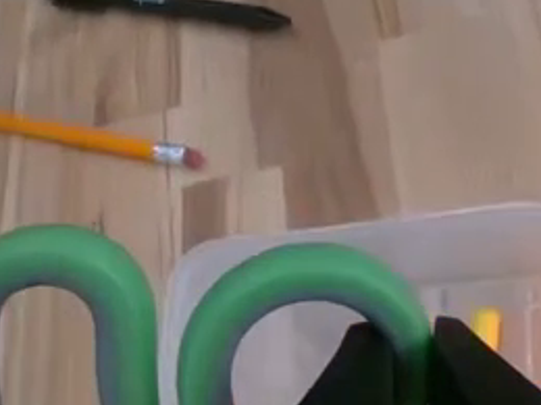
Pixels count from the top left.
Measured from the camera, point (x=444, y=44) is 10.5 in away.
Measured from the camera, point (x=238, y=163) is 11.0 in away.
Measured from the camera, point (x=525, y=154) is 9.3 in away.
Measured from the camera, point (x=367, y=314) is 3.7 in away.
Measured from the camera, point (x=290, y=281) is 3.7 in away.
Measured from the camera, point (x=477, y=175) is 9.5 in away.
